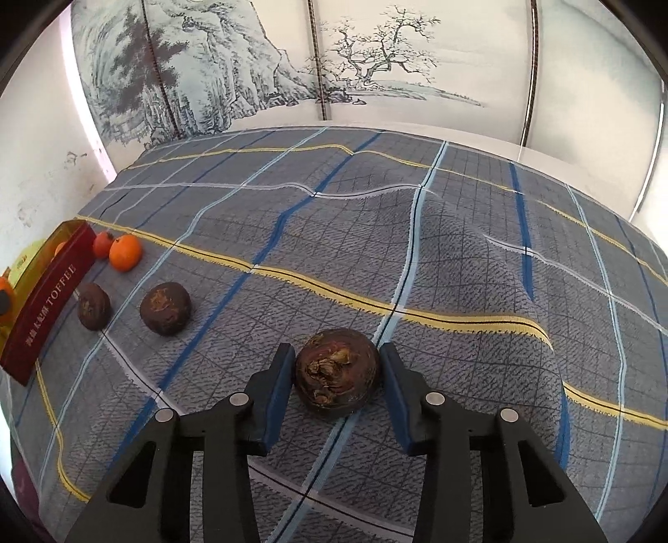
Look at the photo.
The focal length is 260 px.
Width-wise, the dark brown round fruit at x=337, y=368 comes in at 0.036 metres.
